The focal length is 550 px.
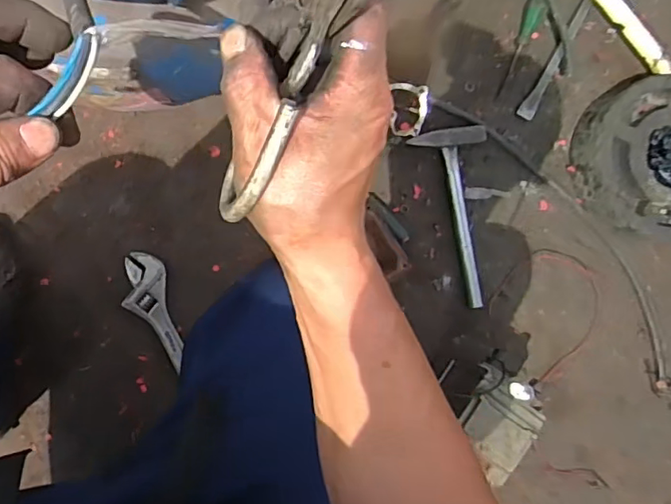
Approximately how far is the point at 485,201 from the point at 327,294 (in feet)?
2.06

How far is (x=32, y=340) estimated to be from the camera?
62.4cm

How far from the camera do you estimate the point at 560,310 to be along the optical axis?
91.7 cm

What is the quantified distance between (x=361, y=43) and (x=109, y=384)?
577 mm

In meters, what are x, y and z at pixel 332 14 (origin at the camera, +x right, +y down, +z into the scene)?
(-0.002, -0.092, 0.218)

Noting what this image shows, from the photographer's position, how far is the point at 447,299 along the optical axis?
2.739 feet

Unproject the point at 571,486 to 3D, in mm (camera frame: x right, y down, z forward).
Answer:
(339, 349, 907)

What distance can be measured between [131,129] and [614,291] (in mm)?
737

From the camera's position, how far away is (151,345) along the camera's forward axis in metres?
0.69

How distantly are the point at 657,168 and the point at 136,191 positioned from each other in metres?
0.71

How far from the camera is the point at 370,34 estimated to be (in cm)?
23.2

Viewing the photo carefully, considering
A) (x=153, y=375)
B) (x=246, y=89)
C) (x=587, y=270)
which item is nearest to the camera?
(x=246, y=89)

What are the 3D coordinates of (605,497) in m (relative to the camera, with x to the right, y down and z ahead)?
(0.390, 0.366, 0.917)

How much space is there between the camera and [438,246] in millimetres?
830

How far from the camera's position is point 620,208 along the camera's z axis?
0.86 meters

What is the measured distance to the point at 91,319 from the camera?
65.2 centimetres

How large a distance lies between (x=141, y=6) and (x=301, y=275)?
0.23 metres

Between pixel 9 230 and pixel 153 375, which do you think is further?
pixel 153 375

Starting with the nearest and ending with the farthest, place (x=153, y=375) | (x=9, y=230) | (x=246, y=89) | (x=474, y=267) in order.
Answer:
1. (x=246, y=89)
2. (x=9, y=230)
3. (x=153, y=375)
4. (x=474, y=267)

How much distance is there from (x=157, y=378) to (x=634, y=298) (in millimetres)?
703

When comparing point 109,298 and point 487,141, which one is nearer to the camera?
point 109,298

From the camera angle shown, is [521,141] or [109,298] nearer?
[109,298]

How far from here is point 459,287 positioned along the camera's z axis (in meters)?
0.83
